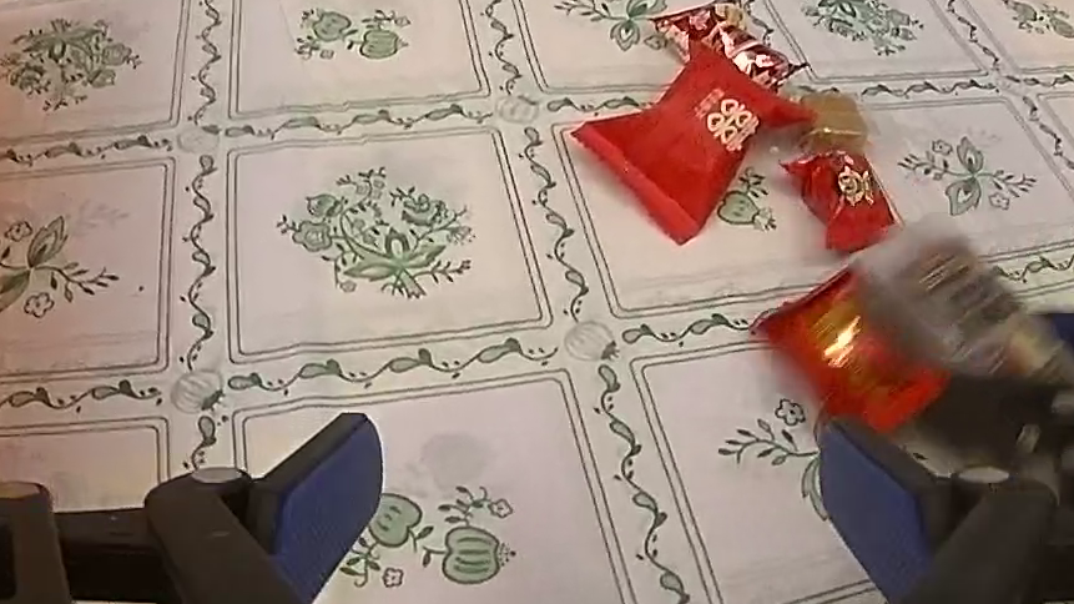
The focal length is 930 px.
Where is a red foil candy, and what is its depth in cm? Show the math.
Location: (674, 155)
Endpoints: (630, 187), (744, 73)
Span in pixels = sqrt((744 - 630)^2 + (187 - 73)^2) = 161 px
True span: about 5.1 cm
Depth = focal length * true span / span in pixels = 930 * 5.1 / 161 = 29.5 cm
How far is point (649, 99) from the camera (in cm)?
30.6
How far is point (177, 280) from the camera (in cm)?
23.0
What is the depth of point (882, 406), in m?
0.22
